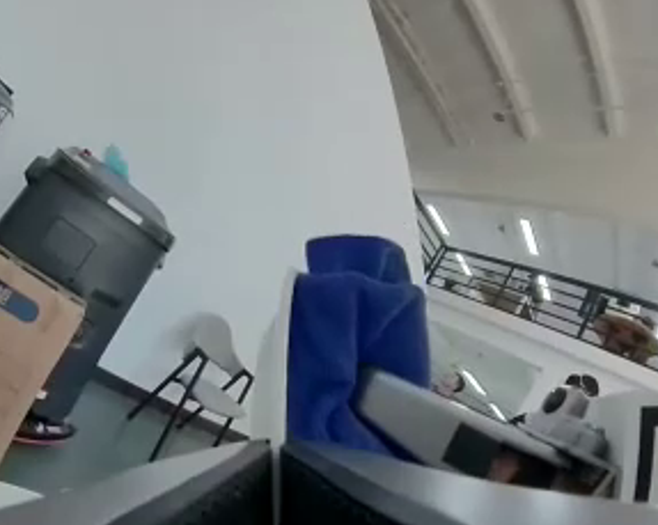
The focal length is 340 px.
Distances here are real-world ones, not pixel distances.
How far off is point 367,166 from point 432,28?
15.293 ft

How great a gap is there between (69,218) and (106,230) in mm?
125

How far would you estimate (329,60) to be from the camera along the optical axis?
7.234 ft

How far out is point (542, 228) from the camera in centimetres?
655.8

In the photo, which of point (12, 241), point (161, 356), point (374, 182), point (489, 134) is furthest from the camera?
point (489, 134)

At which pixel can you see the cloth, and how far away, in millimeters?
[356, 328], 170 millimeters

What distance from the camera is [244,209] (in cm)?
208.3

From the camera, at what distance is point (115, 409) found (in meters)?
1.633

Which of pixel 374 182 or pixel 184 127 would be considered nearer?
pixel 184 127

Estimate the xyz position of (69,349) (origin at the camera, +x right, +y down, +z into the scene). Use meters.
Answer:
(-0.909, 0.308, 0.992)

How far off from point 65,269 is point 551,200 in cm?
669.0

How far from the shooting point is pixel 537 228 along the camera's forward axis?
261.40 inches

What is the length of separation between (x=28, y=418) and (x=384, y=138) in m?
2.775

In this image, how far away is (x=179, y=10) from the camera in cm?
158.1

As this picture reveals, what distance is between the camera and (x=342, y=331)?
6.30 inches

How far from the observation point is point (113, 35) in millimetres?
1414

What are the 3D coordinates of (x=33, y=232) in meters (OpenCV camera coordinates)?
(-0.920, -0.106, 0.850)

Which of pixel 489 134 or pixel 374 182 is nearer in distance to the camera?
pixel 374 182

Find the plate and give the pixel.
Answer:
(280, 388)
